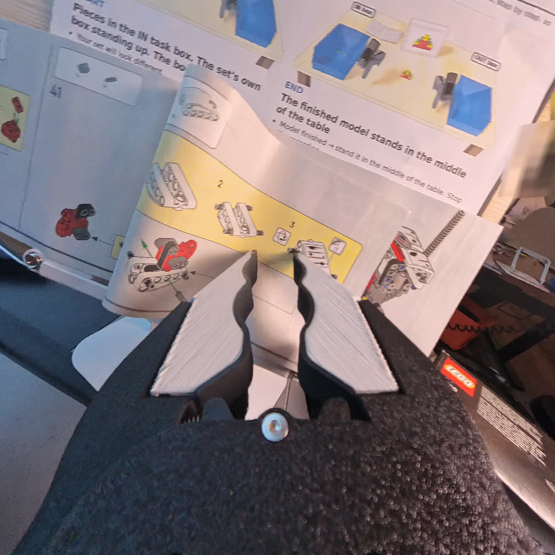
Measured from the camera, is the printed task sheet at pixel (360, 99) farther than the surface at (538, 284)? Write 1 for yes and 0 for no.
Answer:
0
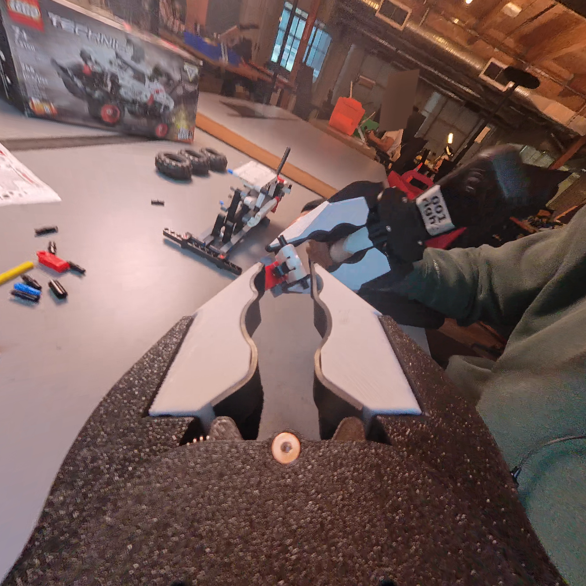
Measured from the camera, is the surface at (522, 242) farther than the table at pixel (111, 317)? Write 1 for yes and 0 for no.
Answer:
1
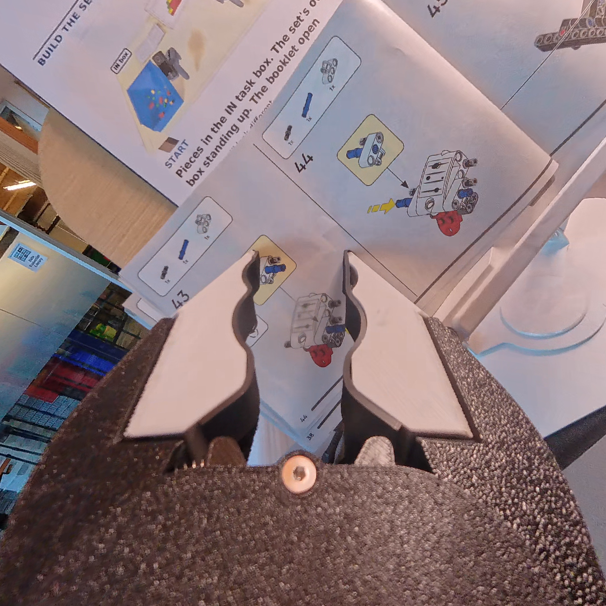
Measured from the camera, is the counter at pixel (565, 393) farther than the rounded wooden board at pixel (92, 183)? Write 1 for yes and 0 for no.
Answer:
1
